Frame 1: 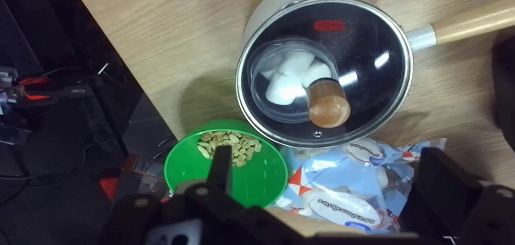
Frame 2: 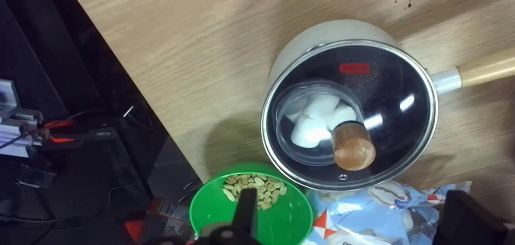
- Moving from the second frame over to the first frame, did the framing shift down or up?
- down
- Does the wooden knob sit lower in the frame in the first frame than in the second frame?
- no
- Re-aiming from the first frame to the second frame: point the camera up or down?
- up
